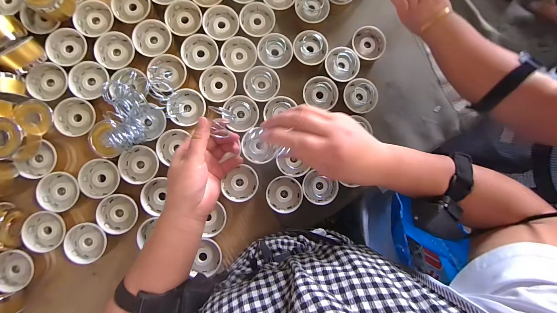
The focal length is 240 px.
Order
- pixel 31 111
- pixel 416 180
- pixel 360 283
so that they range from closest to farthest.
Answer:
pixel 360 283 → pixel 416 180 → pixel 31 111

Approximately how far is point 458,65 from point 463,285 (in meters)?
0.327

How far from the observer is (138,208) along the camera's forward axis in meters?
0.412

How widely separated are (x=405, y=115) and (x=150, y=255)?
512 millimetres

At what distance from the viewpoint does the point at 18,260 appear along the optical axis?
40.9cm

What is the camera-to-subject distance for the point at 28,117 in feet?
1.333

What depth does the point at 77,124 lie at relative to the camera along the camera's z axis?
1.371ft

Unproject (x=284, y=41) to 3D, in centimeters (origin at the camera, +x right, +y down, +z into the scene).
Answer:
(1.1, -21.2, 43.9)

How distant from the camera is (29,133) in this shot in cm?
39.7

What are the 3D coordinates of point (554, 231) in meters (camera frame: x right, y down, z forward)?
(0.299, 0.081, 0.259)

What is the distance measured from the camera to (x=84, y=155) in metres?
0.456

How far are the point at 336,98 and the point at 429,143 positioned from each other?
0.223 m

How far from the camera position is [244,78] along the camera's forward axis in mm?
441

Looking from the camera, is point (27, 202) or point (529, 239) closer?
point (529, 239)

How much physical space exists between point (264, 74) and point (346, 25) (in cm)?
20.9

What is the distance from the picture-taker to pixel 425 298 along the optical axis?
0.753ft

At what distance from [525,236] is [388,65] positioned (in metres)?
0.367

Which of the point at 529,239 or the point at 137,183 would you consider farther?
the point at 137,183

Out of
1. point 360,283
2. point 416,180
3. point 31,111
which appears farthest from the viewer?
point 31,111

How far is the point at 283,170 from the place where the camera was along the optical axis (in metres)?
0.454

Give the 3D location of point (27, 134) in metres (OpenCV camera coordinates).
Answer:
(-0.411, -0.035, 0.390)

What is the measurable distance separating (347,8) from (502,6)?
1.014ft
